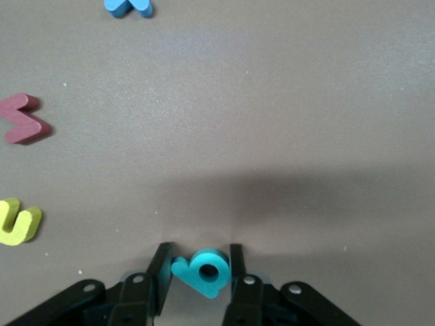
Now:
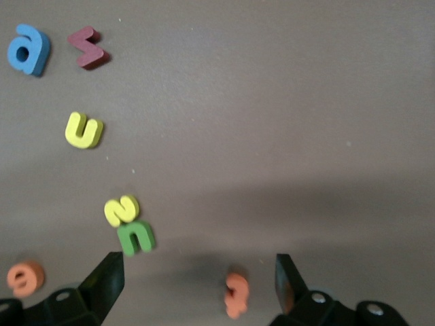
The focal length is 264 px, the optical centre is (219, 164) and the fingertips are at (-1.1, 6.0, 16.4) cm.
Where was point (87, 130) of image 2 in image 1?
[18, 224]
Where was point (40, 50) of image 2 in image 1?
out of view
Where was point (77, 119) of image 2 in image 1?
[5, 209]
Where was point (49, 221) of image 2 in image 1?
out of view
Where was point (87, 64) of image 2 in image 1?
[19, 140]
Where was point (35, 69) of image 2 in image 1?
out of view
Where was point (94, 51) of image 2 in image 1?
[28, 126]
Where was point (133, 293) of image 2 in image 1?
out of view
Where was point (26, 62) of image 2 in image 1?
out of view
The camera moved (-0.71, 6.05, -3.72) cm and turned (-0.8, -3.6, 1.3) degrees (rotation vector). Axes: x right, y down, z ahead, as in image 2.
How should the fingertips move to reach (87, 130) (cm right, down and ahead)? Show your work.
In image 1: (18, 224)
Lens distortion: small
Corrected for the turn = (18, 224) rotated by (0.8, 3.6, -1.3) degrees = (45, 222)
Shift in y = 222 - 130 = 92 px
Pixels from centre = 222 - 164 = 58 px
Depth = (focal length * move down - pixels from centre * move ahead) / shift = (264 * 6.05 - 58 * (-3.72)) / 92 = (1597.2 - (-215.76)) / 92 = 1812.96 / 92 = 19.7 cm
Right of the camera = (x - centre x) * depth / focal length = (87 - 219) * 19.7 / 264 = -9.8 cm
Down from the camera = (y - centre y) * depth / focal length = (130 - 164) * 19.7 / 264 = -2.5 cm
From the fingertips = (right, down, depth) - fingertips = (-9.8, -2.5, 19.7) - (-1.1, 6.0, 16.4) = (-8.7, -8.5, 3.3) cm
If I closed now, would that point be between the fingertips? no
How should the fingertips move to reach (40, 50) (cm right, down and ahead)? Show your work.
In image 1: out of view, so can't triangulate
Estimated depth: about 19.4 cm
Right of the camera: about -13.3 cm
Down from the camera: about -8.5 cm
From the fingertips = (right, down, depth) - fingertips = (-13.3, -8.5, 19.4) - (-1.1, 6.0, 16.4) = (-12.2, -14.5, 3.0) cm
If I closed now, would that point be between the fingertips? no
